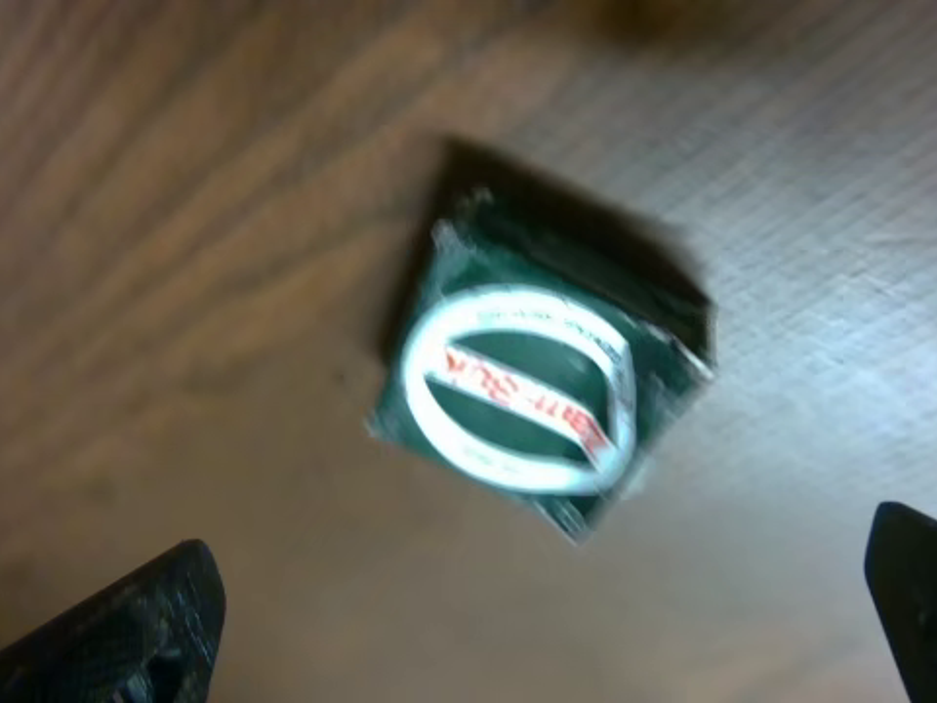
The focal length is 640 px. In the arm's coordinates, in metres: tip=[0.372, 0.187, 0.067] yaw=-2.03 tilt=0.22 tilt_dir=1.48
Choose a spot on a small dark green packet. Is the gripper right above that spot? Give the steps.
Small dark green packet: pixel (555, 360)
Going straight down, the gripper lands at: (571, 402)
Offset right in the image ≈ -0.004 m
Offset up in the image ≈ 0.010 m
Image right, in the arm's axes = (cos(yaw), sin(yaw)) = (cos(-2.03), sin(-2.03)) = (-0.443, -0.896)
Image up, in the arm's axes = (-sin(yaw), cos(yaw)) = (0.896, -0.443)
Move = offset right × image right + offset up × image up = -0.004 × (-0.443, -0.896) + 0.010 × (0.896, -0.443) = (0.011, -0.001) m
Goal = tip + move = (0.372, 0.187) + (0.011, -0.001) = (0.383, 0.186) m
Length of the move = √(0.011² + (-0.001)²) = 0.011 m
Lined up (within 0.02 m)? 0.011 < 0.02, so yes
